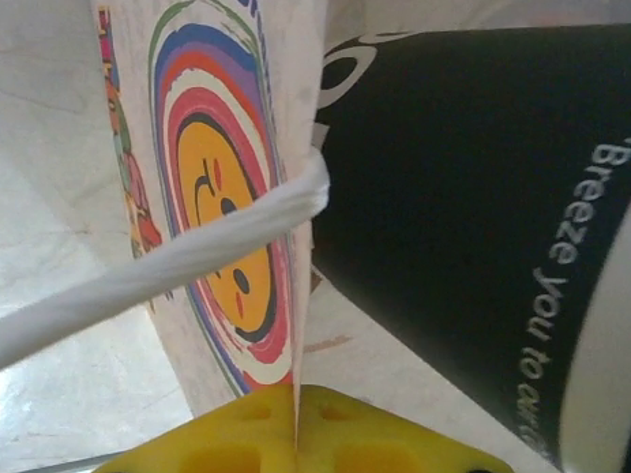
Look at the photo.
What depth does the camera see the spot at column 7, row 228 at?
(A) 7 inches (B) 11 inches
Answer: (B) 11 inches
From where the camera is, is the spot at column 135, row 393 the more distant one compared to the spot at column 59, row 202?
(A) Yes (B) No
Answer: (A) Yes
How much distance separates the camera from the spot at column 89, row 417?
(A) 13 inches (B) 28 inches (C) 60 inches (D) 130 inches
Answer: (A) 13 inches
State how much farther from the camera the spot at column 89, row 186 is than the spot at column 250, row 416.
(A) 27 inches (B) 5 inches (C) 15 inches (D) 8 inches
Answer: (D) 8 inches
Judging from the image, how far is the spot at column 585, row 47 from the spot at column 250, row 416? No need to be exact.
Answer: 3 inches
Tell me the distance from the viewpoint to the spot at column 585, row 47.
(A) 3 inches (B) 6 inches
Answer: (A) 3 inches
